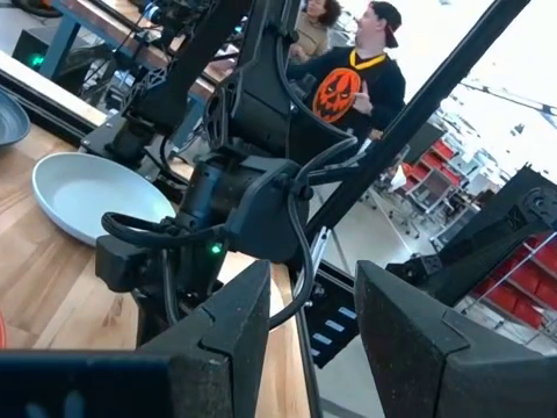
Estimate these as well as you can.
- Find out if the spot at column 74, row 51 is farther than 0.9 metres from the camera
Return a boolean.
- True
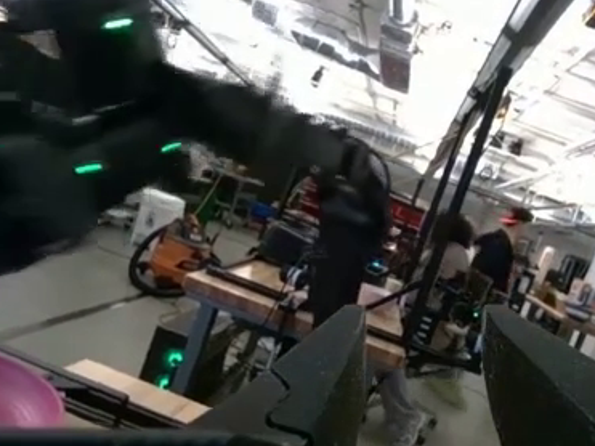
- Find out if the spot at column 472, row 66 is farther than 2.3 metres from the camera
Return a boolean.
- True
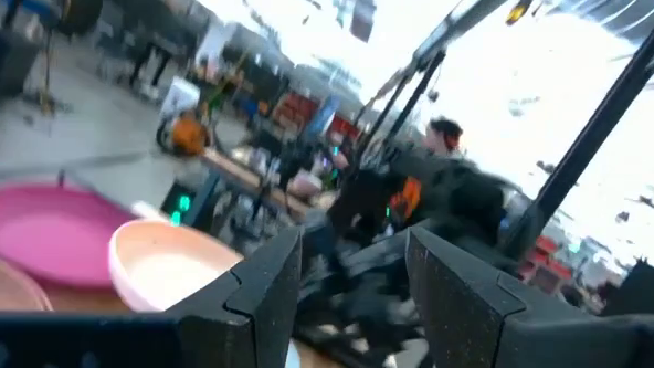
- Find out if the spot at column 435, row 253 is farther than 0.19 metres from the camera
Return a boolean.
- False
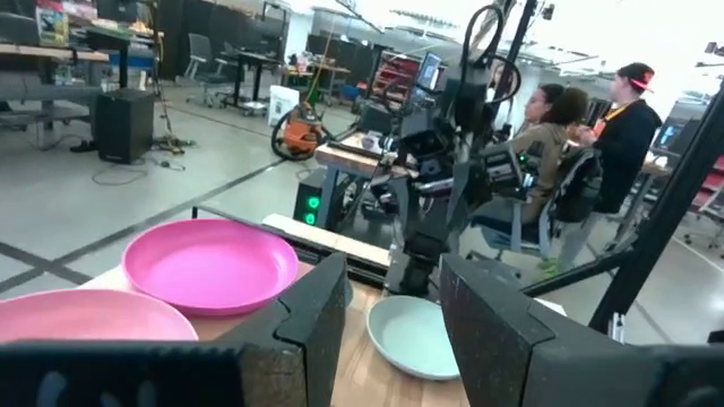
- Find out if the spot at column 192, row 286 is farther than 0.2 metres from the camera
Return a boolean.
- True
